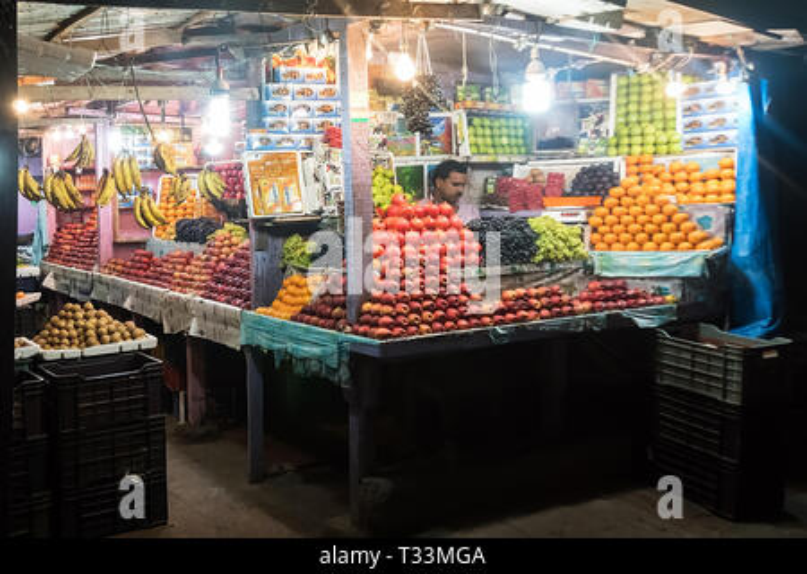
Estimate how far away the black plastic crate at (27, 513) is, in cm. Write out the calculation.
Endpoints: (34, 493), (34, 538)
True size ~ 28.9 cm
Size in the image = 538 - 493 = 45 px
Focal length ~ 770 px
Depth = focal length * true size / size in the image = 770 * 28.9 / 45 = 494.5 cm
